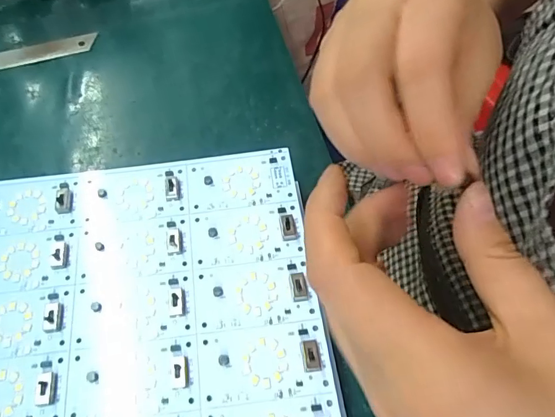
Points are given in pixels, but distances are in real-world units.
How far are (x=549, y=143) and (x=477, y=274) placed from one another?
0.209 ft

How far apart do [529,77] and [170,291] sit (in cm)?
18.8

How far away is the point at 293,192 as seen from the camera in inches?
9.53

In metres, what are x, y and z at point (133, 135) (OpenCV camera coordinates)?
(-0.102, -0.052, 0.297)

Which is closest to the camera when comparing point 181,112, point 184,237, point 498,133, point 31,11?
point 498,133

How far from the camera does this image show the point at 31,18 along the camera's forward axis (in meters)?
0.34

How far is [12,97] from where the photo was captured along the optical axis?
0.30 meters

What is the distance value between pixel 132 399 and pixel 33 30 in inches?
11.79

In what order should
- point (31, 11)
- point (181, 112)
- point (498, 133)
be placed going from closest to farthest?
point (498, 133)
point (181, 112)
point (31, 11)

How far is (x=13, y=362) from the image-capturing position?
197 millimetres

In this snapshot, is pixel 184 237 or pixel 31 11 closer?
pixel 184 237

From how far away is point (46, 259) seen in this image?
0.22 meters

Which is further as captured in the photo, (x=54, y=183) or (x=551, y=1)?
(x=54, y=183)

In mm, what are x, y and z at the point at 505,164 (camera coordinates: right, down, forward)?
(97, -19, 193)

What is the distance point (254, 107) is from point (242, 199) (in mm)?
99

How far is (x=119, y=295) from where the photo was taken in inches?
8.41

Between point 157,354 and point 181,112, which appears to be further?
point 181,112

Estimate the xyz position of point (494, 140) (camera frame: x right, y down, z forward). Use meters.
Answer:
(0.098, -0.031, 0.203)

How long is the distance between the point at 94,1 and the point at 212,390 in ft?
1.07

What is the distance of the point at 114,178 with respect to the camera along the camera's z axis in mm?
243

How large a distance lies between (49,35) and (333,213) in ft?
1.03

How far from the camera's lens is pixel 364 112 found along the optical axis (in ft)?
0.51

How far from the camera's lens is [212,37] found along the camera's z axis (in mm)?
339
